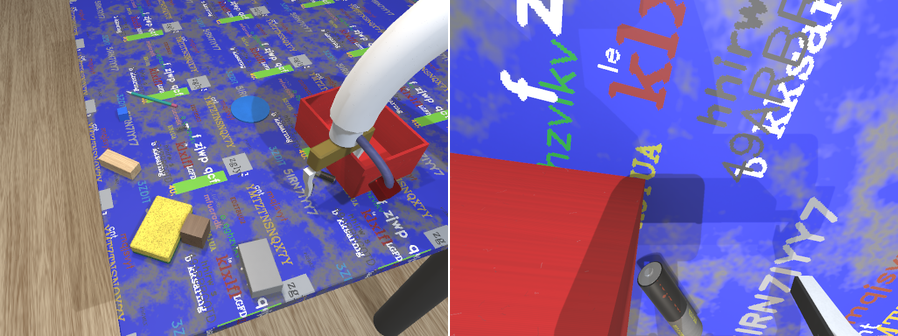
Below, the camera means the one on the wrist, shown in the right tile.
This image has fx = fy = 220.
Input: Report the depth value at the spot at pixel (752,70). Answer in inches. No need to be exact. Return JSON.
Output: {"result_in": 3}
Input: The battery near (669,299) is how far from the camera? Answer in inches. No need to be exact. Return JSON.
Output: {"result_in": 4}
Input: How far away from the viewer does the spot at pixel (763,294) sit? Answer in inches. No need to be exact. Return JSON.
Output: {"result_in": 5}
Input: is the spot at pixel (752,257) behind the spot at pixel (874,63) depth-wise
Return JSON.
Output: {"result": true}
Input: From the battery near (669,299), how far is the spot at pixel (752,70)? Answer in inches. No need to be exact. Return JSON.
Output: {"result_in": 4}
Input: what depth is the spot at pixel (521,21) at
Answer in inches. No need to be exact. Return JSON.
Output: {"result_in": 3}
Input: Work out how far the spot at pixel (704,194) is from the camera's viewpoint. Answer in inches. No need to be exact. Return JSON.
Output: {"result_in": 4}
Input: Depth reading at the spot at pixel (878,28)? Answer in inches. No need to be exact. Return JSON.
Output: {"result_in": 3}
